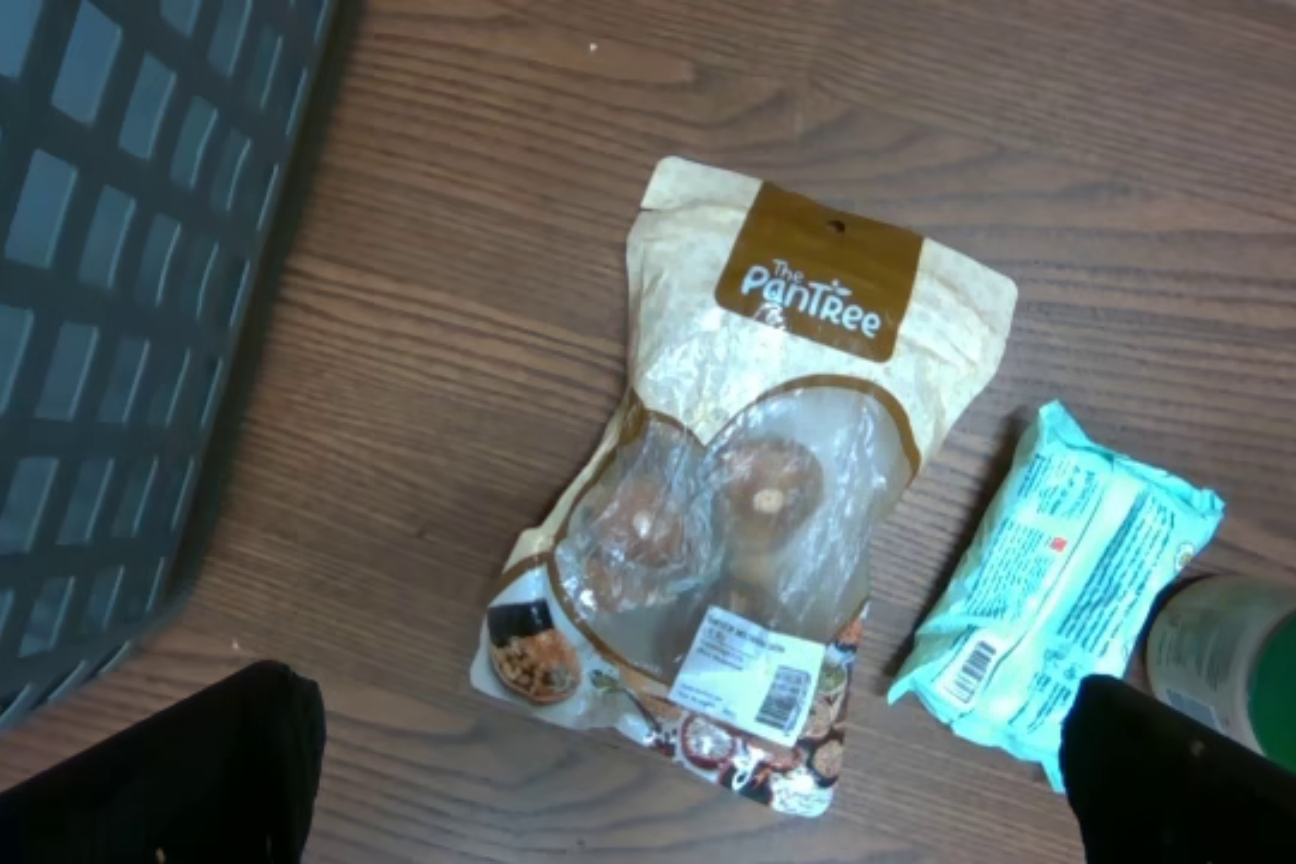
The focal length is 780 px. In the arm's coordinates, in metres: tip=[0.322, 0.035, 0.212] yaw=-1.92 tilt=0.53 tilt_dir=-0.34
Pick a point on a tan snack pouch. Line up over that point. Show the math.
Tan snack pouch: at (817, 332)
Spot straight below the gripper: (682, 567)
Offset right in the picture ≈ 0.047 m
Offset up in the picture ≈ 0.086 m
Picture right, in the arm's axes = (cos(yaw), sin(yaw)) = (cos(-1.92), sin(-1.92)) = (-0.342, -0.940)
Picture up, in the arm's axes = (-sin(yaw), cos(yaw)) = (0.940, -0.342)
Move = offset right * picture right + offset up * picture up = 0.047 * (-0.342, -0.940) + 0.086 * (0.940, -0.342) = (0.065, -0.074) m
Target = tip + move = (0.322, 0.035) + (0.065, -0.074) = (0.387, -0.039) m
Length of the move = sqrt(0.065^2 + (-0.074)^2) = 0.098 m
Already lined up (within 0.02 m)? 0.098 >= 0.02, so no
